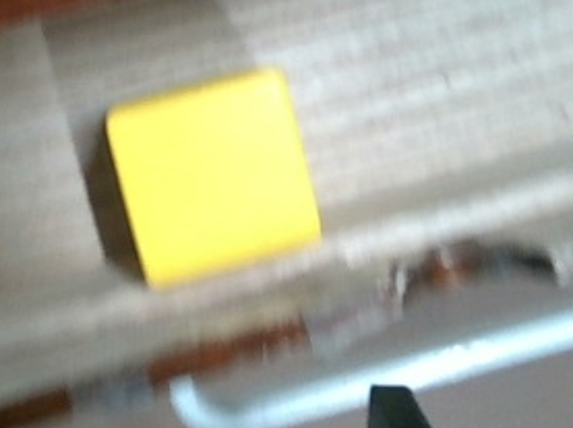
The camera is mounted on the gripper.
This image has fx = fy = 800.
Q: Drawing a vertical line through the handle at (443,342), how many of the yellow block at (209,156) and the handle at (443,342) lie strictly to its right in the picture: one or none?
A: none
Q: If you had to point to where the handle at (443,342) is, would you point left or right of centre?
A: right
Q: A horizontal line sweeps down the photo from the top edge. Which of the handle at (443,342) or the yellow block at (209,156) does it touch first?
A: the yellow block
